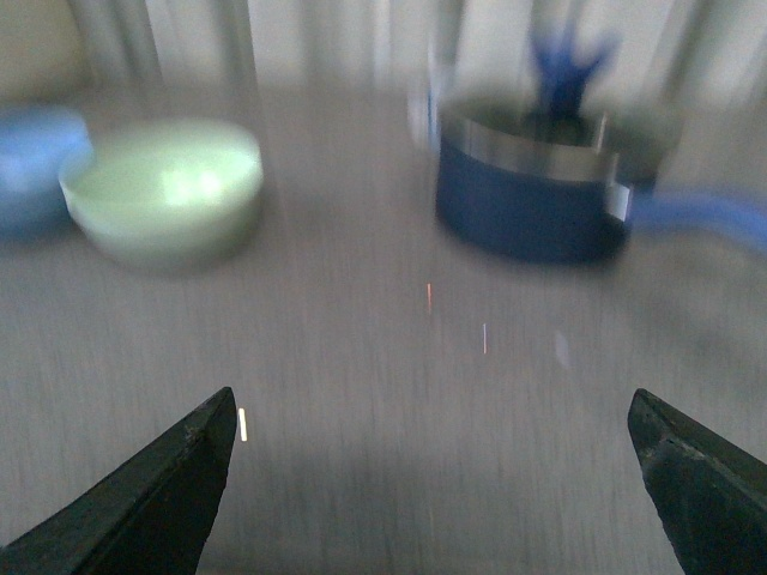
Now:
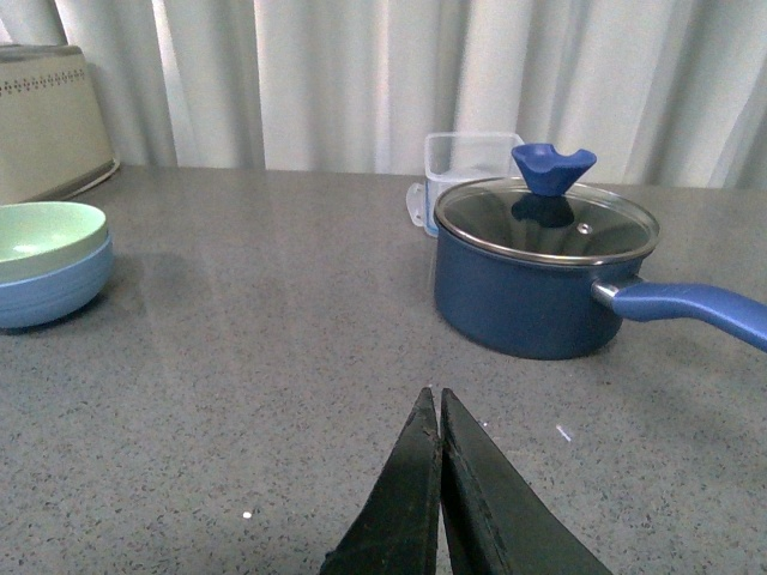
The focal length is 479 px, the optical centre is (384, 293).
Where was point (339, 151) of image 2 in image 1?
[336, 55]
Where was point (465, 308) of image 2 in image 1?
[467, 227]
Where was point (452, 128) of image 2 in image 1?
[459, 31]
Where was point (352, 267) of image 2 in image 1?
[349, 182]
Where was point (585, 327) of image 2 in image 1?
[591, 250]
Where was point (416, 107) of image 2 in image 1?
[421, 5]
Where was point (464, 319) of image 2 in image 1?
[465, 238]
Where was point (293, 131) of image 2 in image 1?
[285, 30]
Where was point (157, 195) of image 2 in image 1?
[139, 100]
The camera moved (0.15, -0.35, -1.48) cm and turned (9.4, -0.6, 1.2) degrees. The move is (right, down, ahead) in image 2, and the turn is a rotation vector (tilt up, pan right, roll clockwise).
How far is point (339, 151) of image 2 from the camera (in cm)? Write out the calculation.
Match in image 1: (336, 55)
Lens distortion: small
Without the rotation = (336, 55) rotated by (-9.4, 0.6, -1.2) degrees = (340, 147)
Parallax in y = 147 − 151 = -4 px, too small to triangulate
Depth ≈ 78.0 cm
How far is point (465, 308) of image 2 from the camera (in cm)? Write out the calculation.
Match in image 1: (467, 227)
Lens distortion: small
Without the rotation = (467, 227) rotated by (-9.4, 0.6, -1.2) degrees = (471, 304)
Parallax in x = 471 − 465 = 6 px, too small to triangulate
Depth ≈ 37.0 cm
